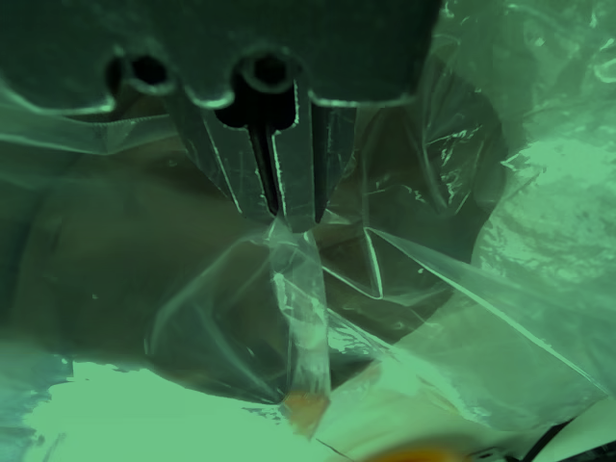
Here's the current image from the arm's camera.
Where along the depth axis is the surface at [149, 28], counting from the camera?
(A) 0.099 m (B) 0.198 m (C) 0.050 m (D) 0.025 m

(C)

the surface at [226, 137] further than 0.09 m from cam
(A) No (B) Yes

(A)

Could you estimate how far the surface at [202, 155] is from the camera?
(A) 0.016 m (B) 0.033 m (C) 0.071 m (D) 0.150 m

(C)

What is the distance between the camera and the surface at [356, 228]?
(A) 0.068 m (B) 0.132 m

(B)

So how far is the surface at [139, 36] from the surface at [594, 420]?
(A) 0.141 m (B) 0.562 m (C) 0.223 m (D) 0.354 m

(B)

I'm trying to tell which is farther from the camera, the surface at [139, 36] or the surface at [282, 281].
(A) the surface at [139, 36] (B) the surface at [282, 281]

(B)

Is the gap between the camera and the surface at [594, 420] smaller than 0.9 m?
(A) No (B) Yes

(B)

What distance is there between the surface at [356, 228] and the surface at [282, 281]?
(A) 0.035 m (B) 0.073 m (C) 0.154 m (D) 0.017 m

(A)

